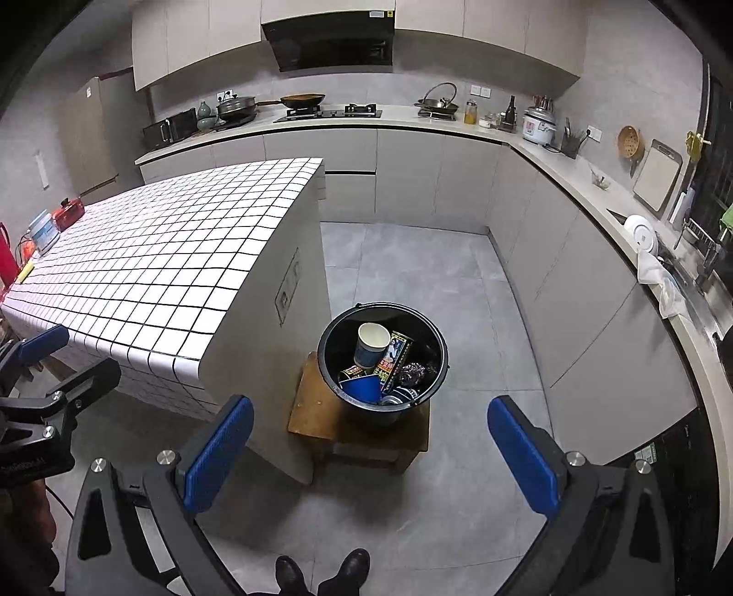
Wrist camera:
- measured distance the spot at pixel [427, 244] to the floor at [458, 481]: 152 centimeters
- tiled tabletop in frame: Yes
- low wooden stool (x, y): [316, 420]
